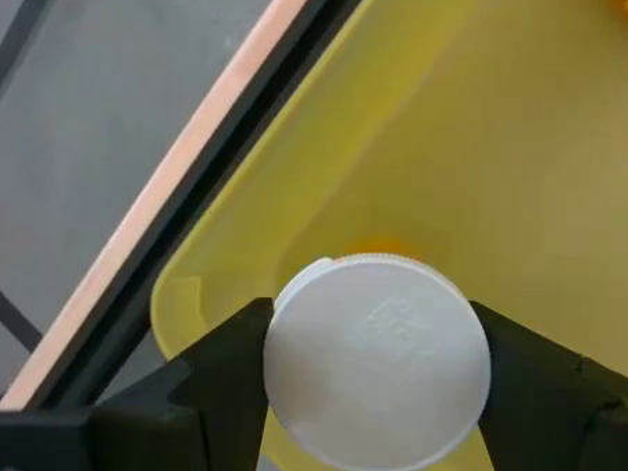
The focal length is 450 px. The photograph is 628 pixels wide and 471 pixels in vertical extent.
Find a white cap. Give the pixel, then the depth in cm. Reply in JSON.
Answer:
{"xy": [374, 364], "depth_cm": 8.5}

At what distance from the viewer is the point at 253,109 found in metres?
0.189

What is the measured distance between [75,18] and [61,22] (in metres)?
0.047

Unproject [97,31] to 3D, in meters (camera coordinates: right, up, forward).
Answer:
(-0.532, 0.504, 1.121)

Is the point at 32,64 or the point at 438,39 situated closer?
the point at 438,39

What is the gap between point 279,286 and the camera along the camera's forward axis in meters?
0.200

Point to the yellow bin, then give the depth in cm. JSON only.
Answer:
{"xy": [545, 195], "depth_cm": 16.6}

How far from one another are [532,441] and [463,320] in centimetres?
2.3

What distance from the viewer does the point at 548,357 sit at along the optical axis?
0.240 ft

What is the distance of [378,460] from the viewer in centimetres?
8.7

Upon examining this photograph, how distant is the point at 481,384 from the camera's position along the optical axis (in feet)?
0.282

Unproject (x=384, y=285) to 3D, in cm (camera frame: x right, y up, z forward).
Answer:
(1.3, -0.9, 8.3)

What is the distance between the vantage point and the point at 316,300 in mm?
85

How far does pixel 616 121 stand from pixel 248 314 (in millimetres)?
148

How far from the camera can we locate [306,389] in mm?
87

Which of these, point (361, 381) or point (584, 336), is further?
point (584, 336)

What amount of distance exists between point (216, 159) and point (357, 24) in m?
0.091

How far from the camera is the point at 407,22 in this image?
15.3 cm

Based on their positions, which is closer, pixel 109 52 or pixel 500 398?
pixel 500 398
